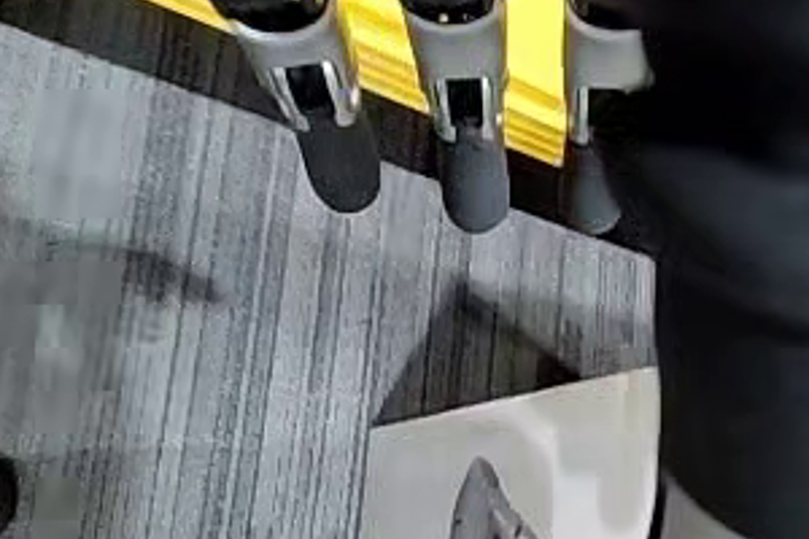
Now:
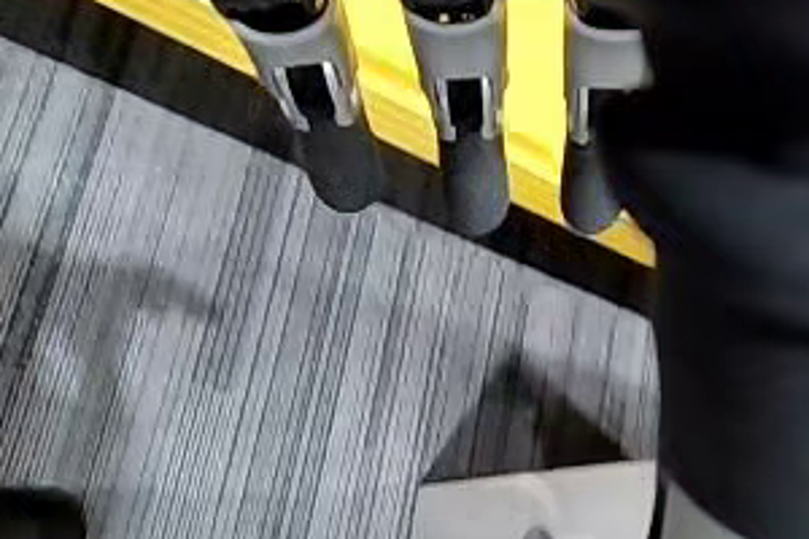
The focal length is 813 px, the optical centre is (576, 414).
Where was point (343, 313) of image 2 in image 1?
[273, 252]
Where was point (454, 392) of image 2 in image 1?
[400, 328]
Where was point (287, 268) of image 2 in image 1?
[207, 207]
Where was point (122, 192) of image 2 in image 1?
[17, 137]
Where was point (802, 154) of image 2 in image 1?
on the gripper
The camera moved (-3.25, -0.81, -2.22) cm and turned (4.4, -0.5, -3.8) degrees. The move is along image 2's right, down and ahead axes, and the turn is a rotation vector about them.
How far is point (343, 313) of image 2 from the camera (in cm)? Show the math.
In image 1: (273, 252)
Lens distortion: small
With the camera's turn undone = (273, 252) rotated by (-4.4, 0.5, 3.8) degrees = (294, 297)
Disparity in x = 294 - 343 = -49 px
Pixels from centre = 294 - 576 = -282 px
Depth = (focal length * move right - pixels from centre * move ahead) / disparity = (813 * (-3.25) - (-282) * (-2.22)) / (-49) = (-2642.25 - 626.04) / (-49) = -3268.29 / (-49) = 66.7 cm
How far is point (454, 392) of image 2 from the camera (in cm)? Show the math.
In image 1: (400, 328)
Lens distortion: small
With the camera's turn undone = (400, 328) rotated by (-4.4, 0.5, 3.8) degrees = (412, 380)
Disparity in x = 412 - 454 = -42 px
Pixels from centre = 412 - 576 = -164 px
Depth = (focal length * move right - pixels from centre * move ahead) / disparity = (813 * (-3.25) - (-164) * (-2.22)) / (-42) = (-2642.25 - 364.08) / (-42) = -3006.33 / (-42) = 71.6 cm
